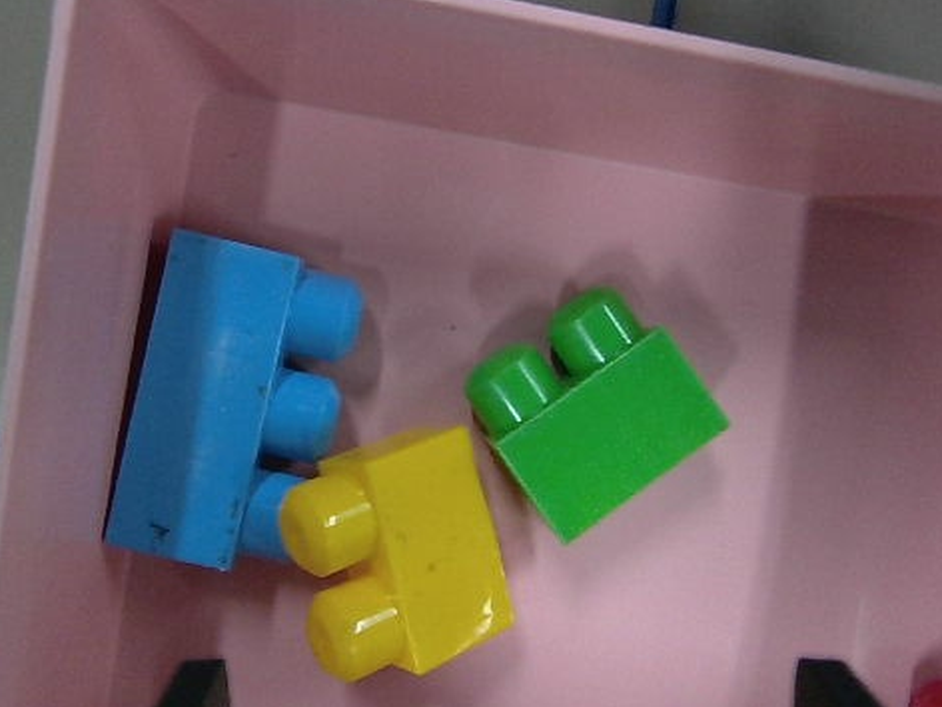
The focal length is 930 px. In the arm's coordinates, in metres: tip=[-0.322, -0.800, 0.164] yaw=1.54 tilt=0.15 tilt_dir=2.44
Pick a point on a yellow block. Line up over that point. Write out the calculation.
Yellow block: at (394, 510)
Spot straight below the gripper: (457, 536)
Error right in the image ≈ -0.018 m
Error up in the image ≈ 0.009 m
Image right, in the arm's axes = (cos(yaw), sin(yaw)) = (cos(1.54), sin(1.54)) = (0.031, 1.000)
Image up, in the arm's axes = (-sin(yaw), cos(yaw)) = (-1.000, 0.031)
Move = error right × image right + error up × image up = -0.018 × (0.031, 1.000) + 0.009 × (-1.000, 0.031) = (-0.010, -0.018) m
Target = tip + move = (-0.322, -0.800) + (-0.010, -0.018) = (-0.332, -0.818) m
Length of the move = √((-0.010)² + (-0.018)²) = 0.021 m
Lined up to begin with (within 0.02 m)? 0.021 ≥ 0.02, so no
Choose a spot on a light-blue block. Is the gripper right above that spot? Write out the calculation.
Light-blue block: at (222, 404)
Spot straight below the gripper: (457, 536)
Error right in the image ≈ -0.067 m
Error up in the image ≈ 0.040 m
Image right, in the arm's axes = (cos(yaw), sin(yaw)) = (cos(1.54), sin(1.54)) = (0.031, 1.000)
Image up, in the arm's axes = (-sin(yaw), cos(yaw)) = (-1.000, 0.031)
Move = error right × image right + error up × image up = -0.067 × (0.031, 1.000) + 0.040 × (-1.000, 0.031) = (-0.042, -0.066) m
Target = tip + move = (-0.322, -0.800) + (-0.042, -0.066) = (-0.364, -0.866) m
Length of the move = √((-0.042)² + (-0.066)²) = 0.078 m
Lined up (within 0.02 m)? 0.078 ≥ 0.02, so no
